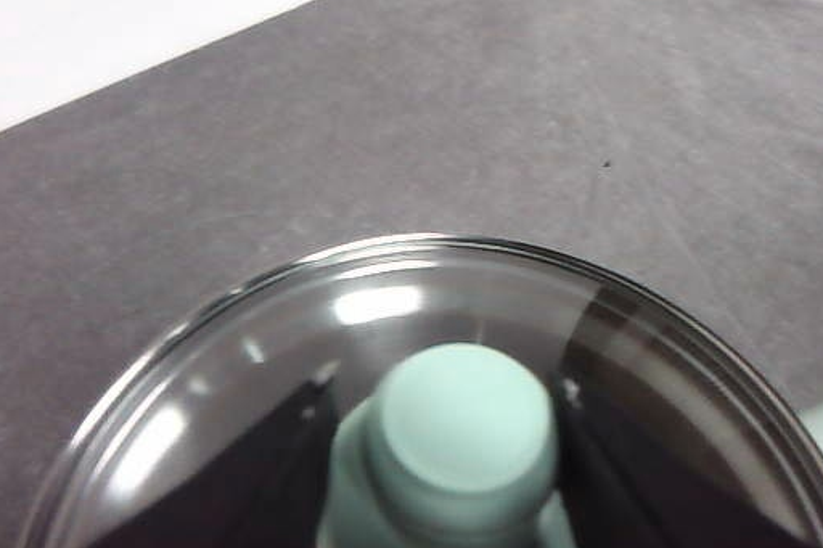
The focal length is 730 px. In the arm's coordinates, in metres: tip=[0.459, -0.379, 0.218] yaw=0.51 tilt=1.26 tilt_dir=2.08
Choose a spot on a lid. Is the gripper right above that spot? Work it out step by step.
Lid: at (364, 304)
Where the gripper would land: (448, 393)
Gap right in the image: about -0.022 m
Gap up in the image: about 0.055 m
Image right, in the arm's axes = (cos(yaw), sin(yaw)) = (cos(0.51), sin(0.51)) = (0.873, 0.488)
Image up, in the arm's axes = (-sin(yaw), cos(yaw)) = (-0.488, 0.873)
Move = gap right * image right + gap up * image up = -0.022 * (0.873, 0.488) + 0.055 * (-0.488, 0.873) = (-0.046, 0.037) m
Goal = tip + move = (0.459, -0.379) + (-0.046, 0.037) = (0.413, -0.342) m
Distance to move = sqrt((-0.046)^2 + 0.037^2) = 0.059 m
Lined up (within 0.02 m)? 0.059 >= 0.02, so no
